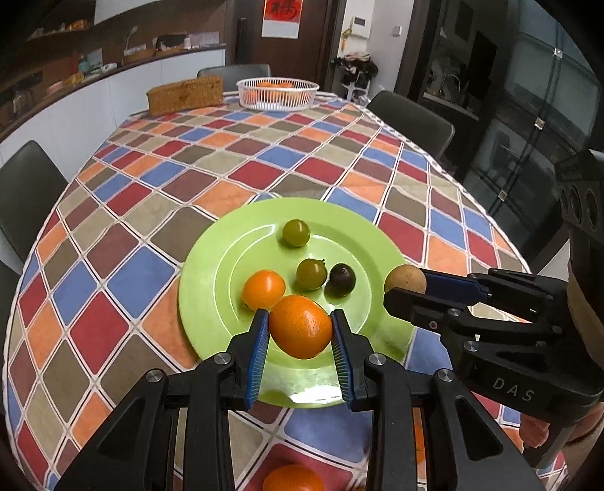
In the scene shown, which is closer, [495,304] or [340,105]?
[495,304]

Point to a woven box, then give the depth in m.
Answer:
(185, 95), 0.525 m

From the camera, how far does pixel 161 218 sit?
0.835 feet

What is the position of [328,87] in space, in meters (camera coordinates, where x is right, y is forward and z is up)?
(0.269, 1.718, 1.563)

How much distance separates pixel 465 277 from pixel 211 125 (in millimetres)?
574

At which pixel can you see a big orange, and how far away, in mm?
[299, 326], 100 mm

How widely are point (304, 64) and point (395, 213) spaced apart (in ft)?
7.087

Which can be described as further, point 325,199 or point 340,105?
point 340,105

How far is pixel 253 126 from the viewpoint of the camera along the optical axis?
467mm

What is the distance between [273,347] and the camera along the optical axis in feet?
0.563

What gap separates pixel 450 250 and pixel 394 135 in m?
0.435

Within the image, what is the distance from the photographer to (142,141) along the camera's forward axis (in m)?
0.413

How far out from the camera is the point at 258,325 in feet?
0.329

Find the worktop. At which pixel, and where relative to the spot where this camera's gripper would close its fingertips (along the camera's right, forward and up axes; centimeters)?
[264,175], offset (-5.3, 20.0, 15.6)

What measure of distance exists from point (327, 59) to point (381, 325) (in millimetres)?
2285

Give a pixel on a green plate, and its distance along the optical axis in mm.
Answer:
[211, 272], 198 mm

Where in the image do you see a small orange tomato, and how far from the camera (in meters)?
(264, 289), 0.178 meters

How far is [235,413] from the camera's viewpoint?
5.47 inches

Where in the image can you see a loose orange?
(292, 479)

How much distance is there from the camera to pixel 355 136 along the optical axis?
486mm

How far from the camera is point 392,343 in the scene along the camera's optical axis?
17.0 cm

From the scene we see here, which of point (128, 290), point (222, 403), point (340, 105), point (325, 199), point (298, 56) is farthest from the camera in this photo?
point (298, 56)

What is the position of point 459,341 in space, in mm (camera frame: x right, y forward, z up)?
(69, 78, -36)
